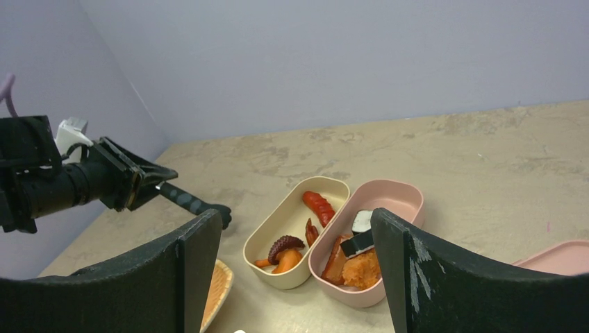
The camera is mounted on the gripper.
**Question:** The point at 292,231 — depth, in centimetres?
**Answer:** around 48.5 cm

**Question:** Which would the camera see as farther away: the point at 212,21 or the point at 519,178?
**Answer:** the point at 212,21

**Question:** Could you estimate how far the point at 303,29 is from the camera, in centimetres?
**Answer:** around 60.6 cm

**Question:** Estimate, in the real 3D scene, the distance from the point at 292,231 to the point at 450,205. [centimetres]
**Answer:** around 24.1 cm

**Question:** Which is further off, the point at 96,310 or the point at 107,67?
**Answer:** the point at 107,67

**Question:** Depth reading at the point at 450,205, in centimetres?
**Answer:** around 43.8 cm

